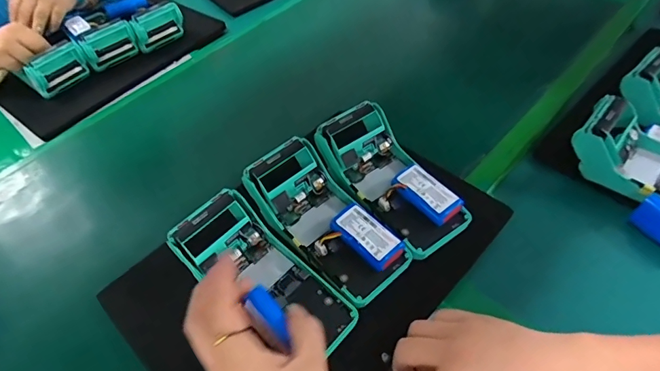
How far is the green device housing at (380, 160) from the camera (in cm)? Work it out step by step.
Endpoints: (333, 116), (444, 245)
True span ≈ 17.1 cm
Span in pixels = √((444 - 333)² + (245 - 116)²) = 170 px
Focal length ≈ 420 px
Distance = focal length × true span / span in pixels = 420 × 17.1 / 170 = 42.2 cm
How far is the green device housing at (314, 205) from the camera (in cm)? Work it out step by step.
Endpoints: (262, 156), (383, 290)
True span ≈ 17.1 cm
Span in pixels = √((383 - 262)² + (290 - 156)²) = 181 px
Distance = focal length × true span / span in pixels = 420 × 17.1 / 181 = 39.7 cm
